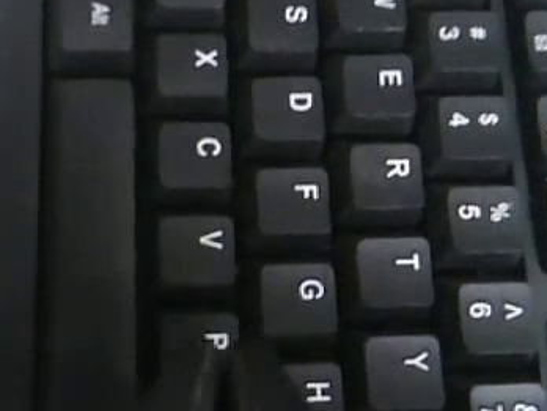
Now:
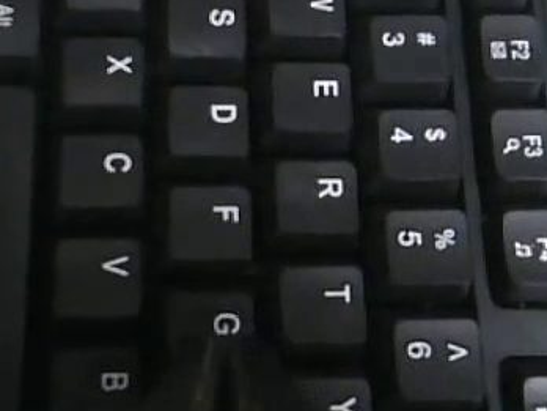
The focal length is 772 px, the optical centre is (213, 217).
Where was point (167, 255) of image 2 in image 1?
[256, 230]
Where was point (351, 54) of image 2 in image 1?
[412, 46]
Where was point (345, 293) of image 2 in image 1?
[414, 261]
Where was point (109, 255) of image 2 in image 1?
[205, 230]
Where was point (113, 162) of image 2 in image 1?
[205, 147]
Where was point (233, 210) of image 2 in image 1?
[313, 188]
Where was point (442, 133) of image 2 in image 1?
[494, 117]
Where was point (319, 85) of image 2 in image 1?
[385, 75]
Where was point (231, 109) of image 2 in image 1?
[307, 97]
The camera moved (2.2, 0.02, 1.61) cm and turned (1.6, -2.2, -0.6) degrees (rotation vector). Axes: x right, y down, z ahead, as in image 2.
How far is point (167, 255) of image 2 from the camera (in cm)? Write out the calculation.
In image 1: (256, 230)
Lens distortion: small
Corrected for the turn = (256, 230) rotated by (-1.6, 2.2, 0.6) degrees = (286, 252)
Disparity in x = 286 - 167 = 119 px
Pixels from centre = 286 - 213 = 73 px
Depth = (focal length * move right - pixels from centre * move ahead) / disparity = (772 * 2.2 - 73 * 1.61) / 119 = (1698.4 - 117.53) / 119 = 1580.87 / 119 = 13.3 cm
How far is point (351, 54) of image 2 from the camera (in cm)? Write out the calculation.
In image 1: (412, 46)
Lens distortion: small
Corrected for the turn = (412, 46) rotated by (-1.6, 2.2, 0.6) degrees = (444, 69)
Disparity in x = 444 - 351 = 93 px
Pixels from centre = 444 - 213 = 231 px
Depth = (focal length * move right - pixels from centre * move ahead) / disparity = (772 * 2.2 - 231 * 1.61) / 93 = (1698.4 - 371.91) / 93 = 1326.49 / 93 = 14.3 cm
